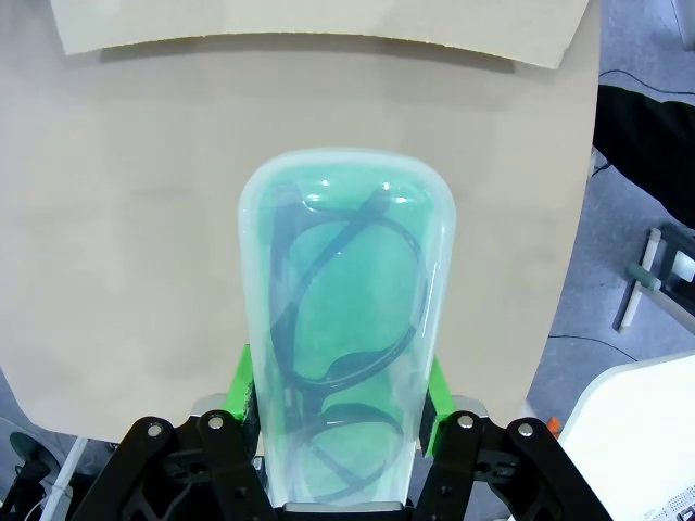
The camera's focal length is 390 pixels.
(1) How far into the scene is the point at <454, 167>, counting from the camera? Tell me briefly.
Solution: About 0.277 m from the camera.
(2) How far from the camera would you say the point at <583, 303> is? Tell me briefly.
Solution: 1.394 m.
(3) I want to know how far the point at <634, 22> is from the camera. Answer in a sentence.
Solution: The point at <634, 22> sits about 0.965 m away.
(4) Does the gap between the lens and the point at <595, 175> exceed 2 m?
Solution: No
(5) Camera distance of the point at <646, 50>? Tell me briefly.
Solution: Roughly 1.012 m.
